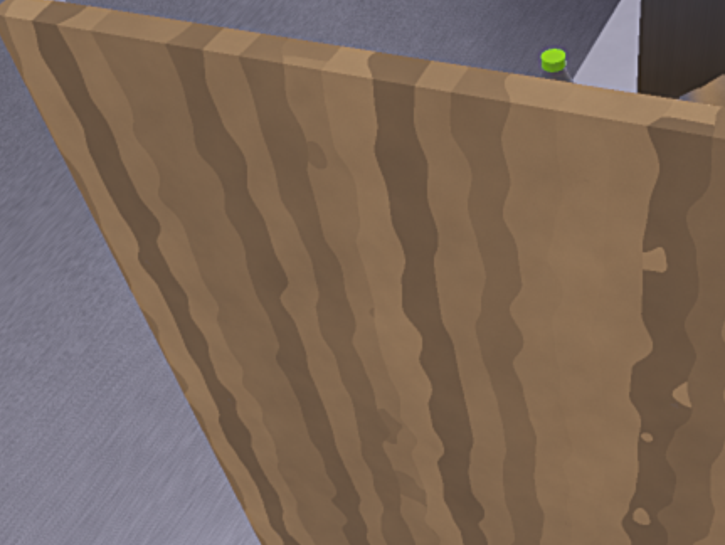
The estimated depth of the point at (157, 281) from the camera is 672 mm.
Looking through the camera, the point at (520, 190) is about 452 mm away.
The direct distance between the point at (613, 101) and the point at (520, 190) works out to 63 mm.
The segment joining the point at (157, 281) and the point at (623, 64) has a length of 990 mm.
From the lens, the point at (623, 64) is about 1453 mm away.
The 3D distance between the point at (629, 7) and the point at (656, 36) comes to 1105 mm.
